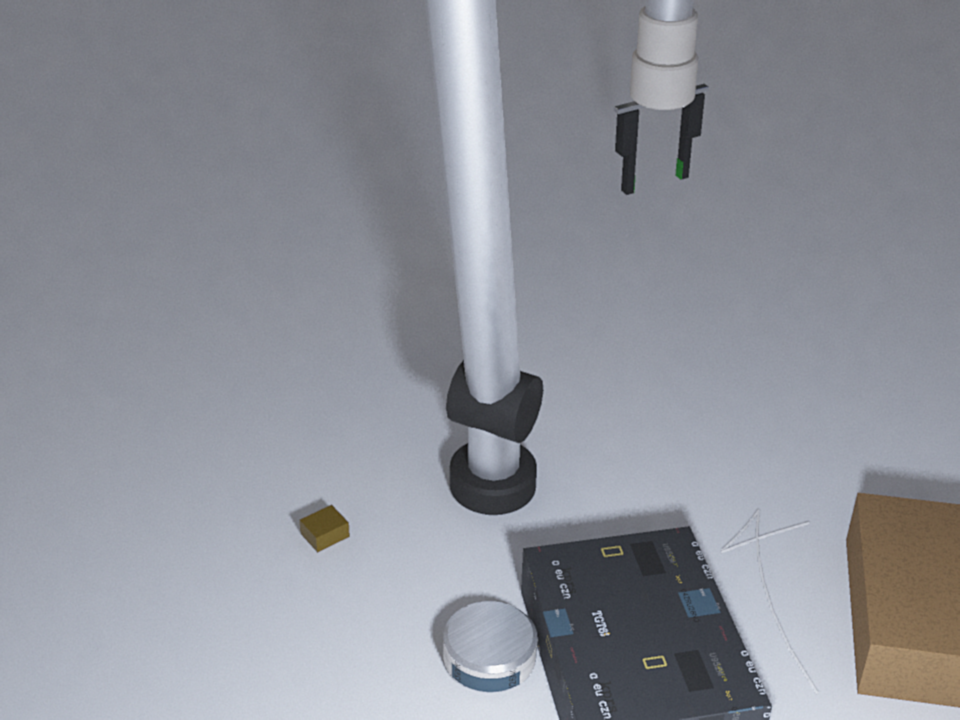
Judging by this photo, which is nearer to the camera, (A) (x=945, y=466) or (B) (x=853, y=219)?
(A) (x=945, y=466)

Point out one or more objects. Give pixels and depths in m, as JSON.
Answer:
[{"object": "can", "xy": [490, 646], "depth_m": 1.219}]

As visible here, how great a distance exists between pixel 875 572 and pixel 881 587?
1.9 centimetres

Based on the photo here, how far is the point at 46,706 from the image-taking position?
120.3cm

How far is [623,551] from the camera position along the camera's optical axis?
1278 mm

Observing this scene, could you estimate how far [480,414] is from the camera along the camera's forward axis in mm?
1338

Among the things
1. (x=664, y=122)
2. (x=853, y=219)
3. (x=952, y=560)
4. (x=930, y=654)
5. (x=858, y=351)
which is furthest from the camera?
(x=664, y=122)

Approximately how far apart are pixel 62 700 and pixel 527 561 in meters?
0.433

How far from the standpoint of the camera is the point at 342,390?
1.566 meters

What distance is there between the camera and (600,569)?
1.259 meters

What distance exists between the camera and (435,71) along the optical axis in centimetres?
107.0

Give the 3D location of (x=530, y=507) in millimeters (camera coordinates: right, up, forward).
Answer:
(52, -153, 1414)

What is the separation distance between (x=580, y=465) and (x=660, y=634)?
0.303m

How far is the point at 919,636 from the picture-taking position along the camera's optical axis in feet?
3.915

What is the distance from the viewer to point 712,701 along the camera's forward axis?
1.139 meters

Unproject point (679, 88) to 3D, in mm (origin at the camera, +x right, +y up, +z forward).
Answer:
(227, 309, 1554)

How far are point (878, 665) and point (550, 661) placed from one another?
0.288 metres

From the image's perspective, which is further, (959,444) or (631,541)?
(959,444)
